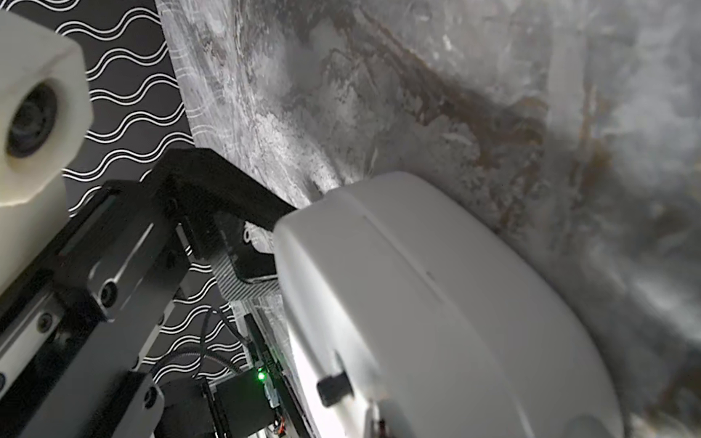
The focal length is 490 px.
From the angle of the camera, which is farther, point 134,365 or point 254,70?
point 254,70

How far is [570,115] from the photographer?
78 millimetres

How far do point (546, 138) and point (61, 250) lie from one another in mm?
153

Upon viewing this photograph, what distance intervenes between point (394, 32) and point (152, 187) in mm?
119

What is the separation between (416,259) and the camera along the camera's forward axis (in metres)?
0.098

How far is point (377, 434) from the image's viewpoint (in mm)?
94

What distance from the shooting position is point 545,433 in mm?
83

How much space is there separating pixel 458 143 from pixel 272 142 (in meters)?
0.159

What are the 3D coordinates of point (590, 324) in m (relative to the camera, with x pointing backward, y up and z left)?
(-0.090, -0.018, -0.044)

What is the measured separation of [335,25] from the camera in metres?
0.143

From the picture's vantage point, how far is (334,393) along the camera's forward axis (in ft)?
0.359

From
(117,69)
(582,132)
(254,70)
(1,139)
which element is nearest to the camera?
(582,132)

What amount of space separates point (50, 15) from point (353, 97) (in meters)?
0.608

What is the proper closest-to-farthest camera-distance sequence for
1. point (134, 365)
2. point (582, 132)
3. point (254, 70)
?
point (582, 132) < point (134, 365) < point (254, 70)

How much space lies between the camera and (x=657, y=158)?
0.221 feet

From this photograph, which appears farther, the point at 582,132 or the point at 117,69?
the point at 117,69

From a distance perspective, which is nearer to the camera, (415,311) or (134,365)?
(415,311)

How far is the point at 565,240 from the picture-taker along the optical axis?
8.8 cm

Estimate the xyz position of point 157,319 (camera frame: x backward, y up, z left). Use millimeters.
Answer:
(-192, -36, 75)

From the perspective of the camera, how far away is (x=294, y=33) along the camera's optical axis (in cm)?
17.5

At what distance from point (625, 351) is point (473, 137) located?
0.046 m

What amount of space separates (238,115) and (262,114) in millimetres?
61

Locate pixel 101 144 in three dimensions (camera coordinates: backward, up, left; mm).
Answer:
(-675, 99, 348)
